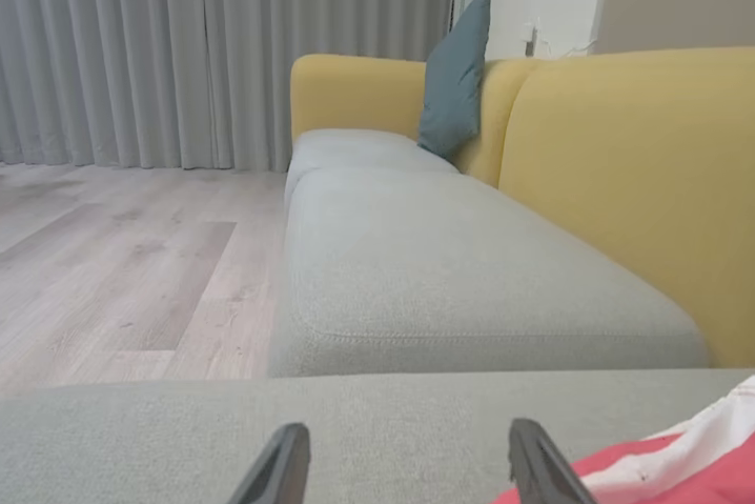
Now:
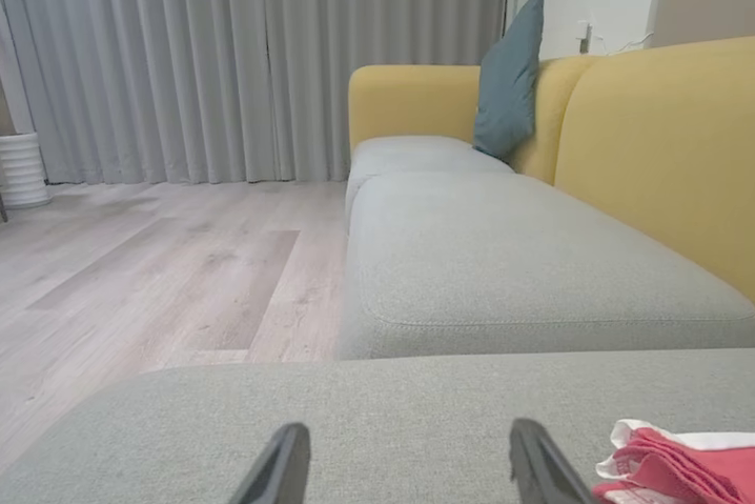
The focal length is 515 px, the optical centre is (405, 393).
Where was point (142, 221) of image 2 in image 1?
[64, 206]
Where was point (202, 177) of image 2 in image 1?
[133, 161]
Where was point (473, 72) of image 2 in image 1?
[419, 68]
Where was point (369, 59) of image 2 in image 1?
[313, 47]
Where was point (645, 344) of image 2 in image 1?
[588, 360]
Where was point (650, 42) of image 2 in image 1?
[594, 49]
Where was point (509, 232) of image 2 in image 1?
[452, 236]
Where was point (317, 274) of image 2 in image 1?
[253, 269]
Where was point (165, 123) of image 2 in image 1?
[93, 102]
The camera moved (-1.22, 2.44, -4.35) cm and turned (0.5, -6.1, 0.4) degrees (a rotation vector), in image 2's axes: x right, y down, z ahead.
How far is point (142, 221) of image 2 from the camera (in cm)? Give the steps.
Match in image 1: (64, 206)
Lens distortion: too large to triangulate
Estimated depth ≈ 248.4 cm
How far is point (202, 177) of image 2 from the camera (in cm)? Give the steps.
Match in image 1: (133, 161)
Lens distortion: small
Corrected for the turn = (133, 161) rotated by (-0.5, 6.1, -0.4) degrees = (199, 179)
Parallax in x = 199 - 202 = -3 px, too small to triangulate
Estimated depth ≈ 347.8 cm
